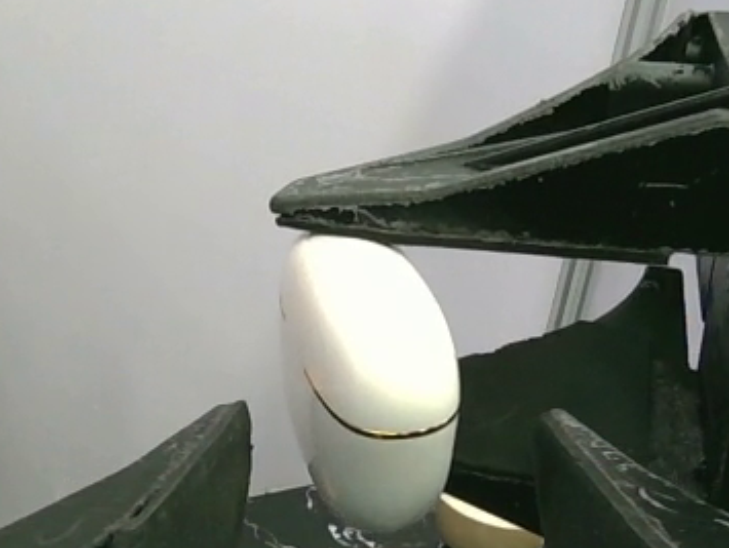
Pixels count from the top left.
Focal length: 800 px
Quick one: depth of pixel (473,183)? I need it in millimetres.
Along the camera's viewing axis, pixel (473,183) is 131 millimetres out.
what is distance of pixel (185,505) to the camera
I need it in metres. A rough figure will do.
The distance between the lens and pixel (185,505) is 0.11 metres.
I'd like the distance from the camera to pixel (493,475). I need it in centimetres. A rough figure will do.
The range from the camera to pixel (493,475) is 15 centimetres.
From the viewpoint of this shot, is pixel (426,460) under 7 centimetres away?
No
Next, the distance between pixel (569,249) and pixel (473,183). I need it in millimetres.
Straight-line distance, pixel (569,249) to pixel (473,183): 19 millimetres.
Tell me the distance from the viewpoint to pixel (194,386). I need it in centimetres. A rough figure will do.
From the lens, pixel (194,386) is about 69 centimetres away.
